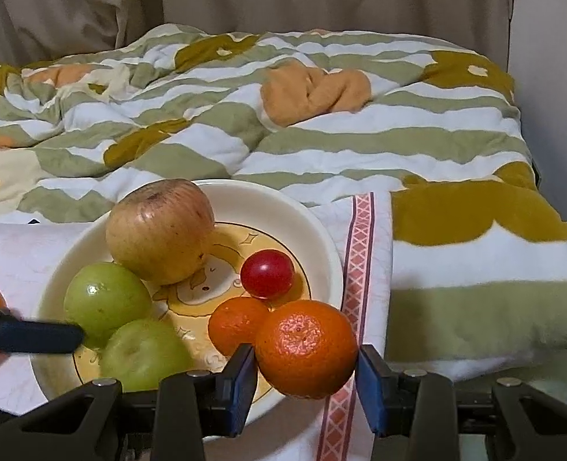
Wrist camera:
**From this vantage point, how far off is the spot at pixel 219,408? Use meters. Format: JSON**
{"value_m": 0.095}

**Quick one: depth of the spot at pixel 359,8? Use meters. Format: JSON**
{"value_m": 1.219}

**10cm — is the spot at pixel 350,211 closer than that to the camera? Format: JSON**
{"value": false}

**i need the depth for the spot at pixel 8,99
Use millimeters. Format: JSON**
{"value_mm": 972}

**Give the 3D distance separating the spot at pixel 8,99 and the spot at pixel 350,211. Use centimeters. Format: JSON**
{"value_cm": 108.2}

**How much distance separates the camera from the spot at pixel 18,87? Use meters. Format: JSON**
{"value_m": 0.990}

